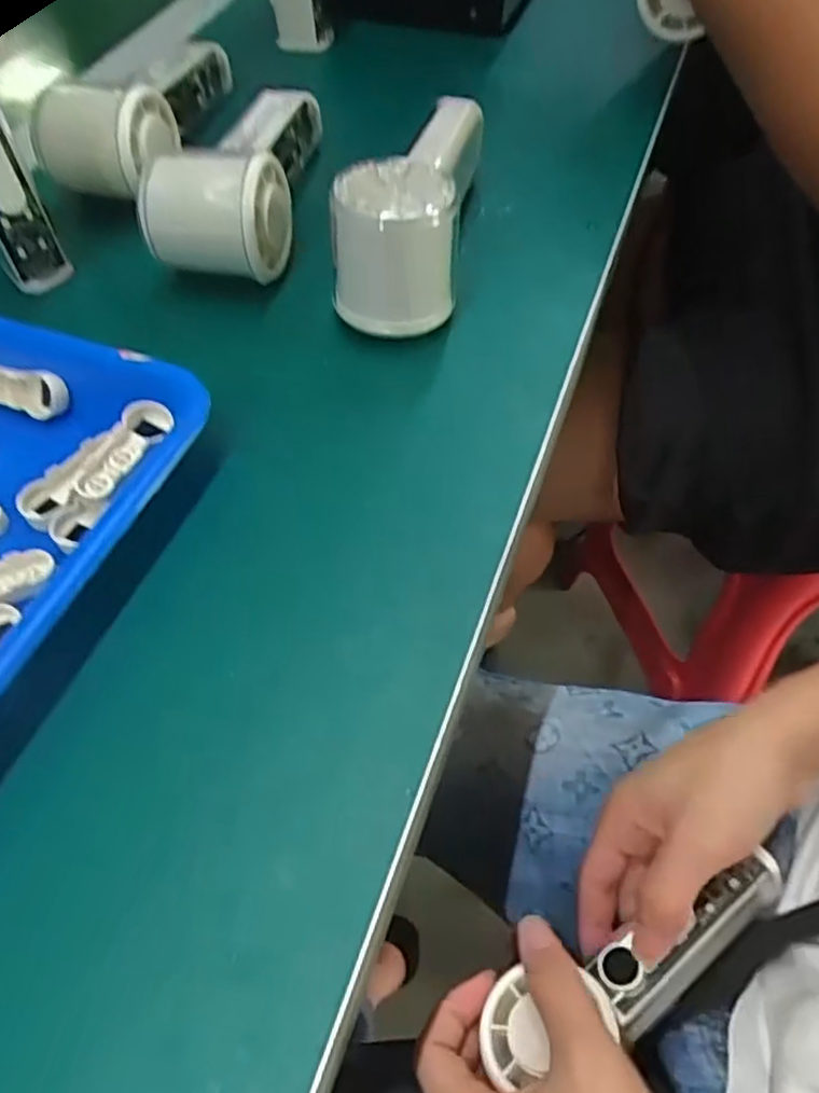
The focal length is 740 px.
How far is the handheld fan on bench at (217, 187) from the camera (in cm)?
39.7
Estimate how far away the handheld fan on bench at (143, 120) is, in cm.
43.9
